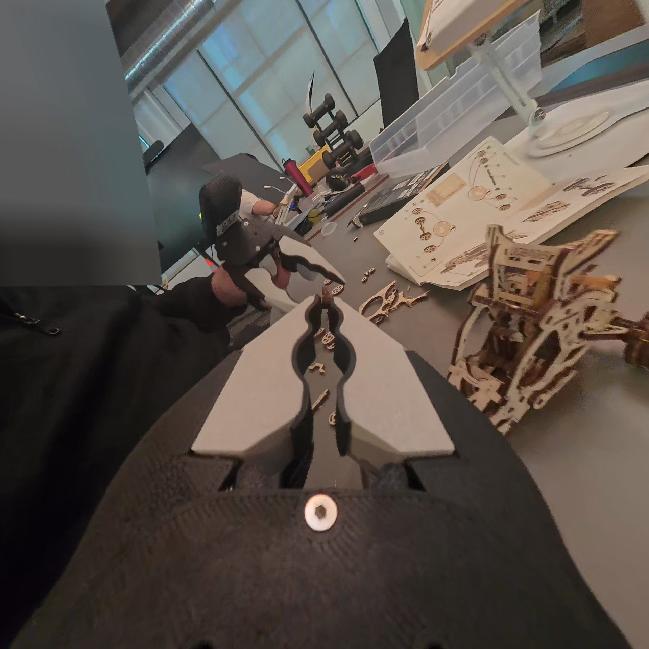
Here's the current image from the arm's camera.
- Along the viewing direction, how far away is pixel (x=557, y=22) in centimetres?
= 351
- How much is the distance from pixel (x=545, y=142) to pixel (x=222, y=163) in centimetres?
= 107
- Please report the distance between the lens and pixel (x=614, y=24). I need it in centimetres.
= 217
